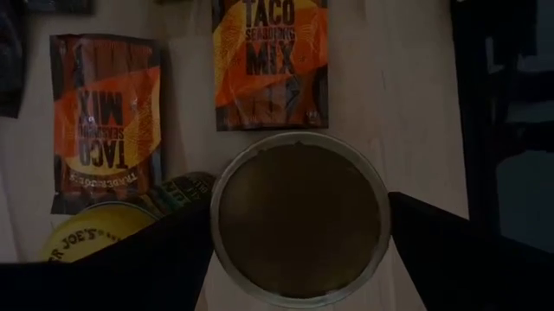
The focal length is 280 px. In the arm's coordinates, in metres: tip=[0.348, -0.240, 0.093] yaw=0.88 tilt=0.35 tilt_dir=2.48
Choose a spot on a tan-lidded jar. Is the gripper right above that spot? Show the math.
Tan-lidded jar: at (298, 219)
Going straight down, the gripper lands at: (304, 206)
Offset right in the picture ~ -0.003 m
Offset up in the picture ~ -0.003 m
Picture right, in the arm's axes = (cos(yaw), sin(yaw)) = (cos(0.88), sin(0.88)) = (0.637, 0.771)
Picture up, in the arm's axes = (-sin(yaw), cos(yaw)) = (-0.771, 0.637)
Move = offset right * picture right + offset up * picture up = -0.003 * (0.637, 0.771) + (-0.003) * (-0.771, 0.637) = (0.000, -0.004) m
Goal = tip + move = (0.348, -0.240) + (0.000, -0.004) = (0.348, -0.244) m
Distance to move = sqrt(0.000**2 + (-0.004)**2) = 0.004 m
Lined up (within 0.02 m)? 0.004 < 0.02, so yes
